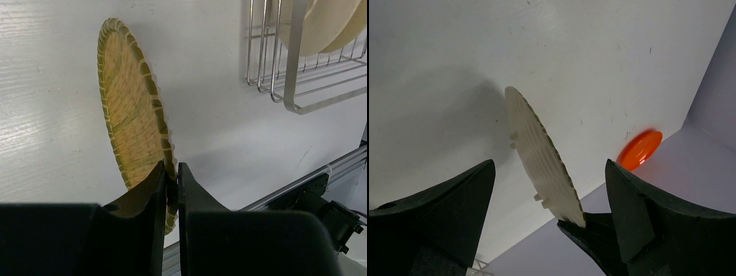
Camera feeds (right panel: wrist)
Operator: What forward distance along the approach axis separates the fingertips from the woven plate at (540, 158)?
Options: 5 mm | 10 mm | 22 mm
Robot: 22 mm
